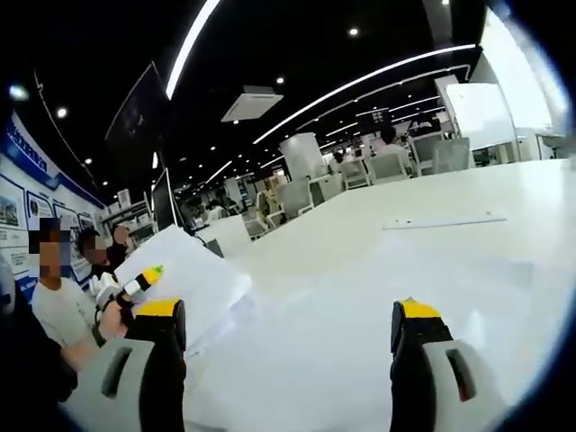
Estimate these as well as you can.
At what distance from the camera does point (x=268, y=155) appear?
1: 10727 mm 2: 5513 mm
2: 5513 mm
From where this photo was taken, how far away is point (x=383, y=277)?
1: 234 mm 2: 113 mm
1: 234 mm
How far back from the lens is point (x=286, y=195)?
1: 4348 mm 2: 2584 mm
2: 2584 mm
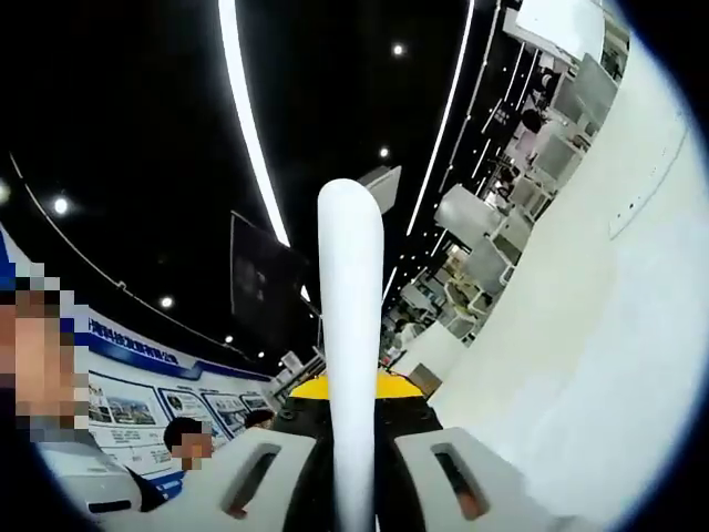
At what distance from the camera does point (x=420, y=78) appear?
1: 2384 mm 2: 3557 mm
1: 2384 mm
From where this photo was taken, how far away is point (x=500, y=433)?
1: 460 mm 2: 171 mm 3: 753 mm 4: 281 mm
2: 171 mm
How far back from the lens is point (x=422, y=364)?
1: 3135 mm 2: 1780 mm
2: 1780 mm
